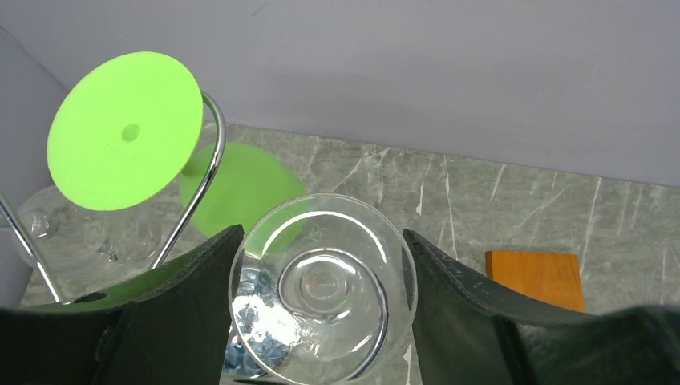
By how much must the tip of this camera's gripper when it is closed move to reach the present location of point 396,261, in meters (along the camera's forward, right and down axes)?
(-0.022, 0.027, 0.007)

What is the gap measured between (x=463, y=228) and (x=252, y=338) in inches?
16.79

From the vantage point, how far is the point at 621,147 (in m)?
0.448

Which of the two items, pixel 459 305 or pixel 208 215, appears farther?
pixel 208 215

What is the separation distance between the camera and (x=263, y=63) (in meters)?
0.392

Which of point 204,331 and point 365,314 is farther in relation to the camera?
point 365,314

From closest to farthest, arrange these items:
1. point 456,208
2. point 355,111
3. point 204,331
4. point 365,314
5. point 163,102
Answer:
point 204,331 → point 365,314 → point 163,102 → point 355,111 → point 456,208

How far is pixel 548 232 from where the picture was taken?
0.497 meters

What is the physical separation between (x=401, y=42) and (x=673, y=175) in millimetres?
467

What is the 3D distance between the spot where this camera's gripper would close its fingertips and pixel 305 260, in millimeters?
23

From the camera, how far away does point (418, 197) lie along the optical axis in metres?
0.502

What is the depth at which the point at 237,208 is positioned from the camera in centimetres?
21.7

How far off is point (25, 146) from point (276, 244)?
51.3 centimetres

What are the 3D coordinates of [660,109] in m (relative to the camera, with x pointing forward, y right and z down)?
(0.368, 0.345, -0.091)

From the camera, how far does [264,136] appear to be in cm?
51.9

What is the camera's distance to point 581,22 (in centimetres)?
28.3

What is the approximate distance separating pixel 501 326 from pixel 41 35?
55.2 cm

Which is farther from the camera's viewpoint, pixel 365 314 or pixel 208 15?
pixel 208 15

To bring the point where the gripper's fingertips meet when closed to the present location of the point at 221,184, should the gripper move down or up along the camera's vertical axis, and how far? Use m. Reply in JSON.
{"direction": "up", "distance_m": 0.024}

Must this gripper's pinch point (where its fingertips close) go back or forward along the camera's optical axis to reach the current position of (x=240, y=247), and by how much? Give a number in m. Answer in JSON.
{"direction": "back", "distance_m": 0.019}

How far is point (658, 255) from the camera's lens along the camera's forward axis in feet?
1.622

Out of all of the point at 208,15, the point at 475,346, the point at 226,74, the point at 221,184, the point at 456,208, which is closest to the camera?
the point at 475,346

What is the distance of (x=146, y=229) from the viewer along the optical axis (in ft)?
1.548

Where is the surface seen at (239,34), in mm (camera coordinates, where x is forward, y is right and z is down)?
(356, -103, -165)

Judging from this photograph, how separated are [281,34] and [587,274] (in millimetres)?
509

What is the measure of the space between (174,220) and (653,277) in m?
0.679

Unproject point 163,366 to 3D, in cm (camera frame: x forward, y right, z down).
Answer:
(8.0, -4.1, 4.0)
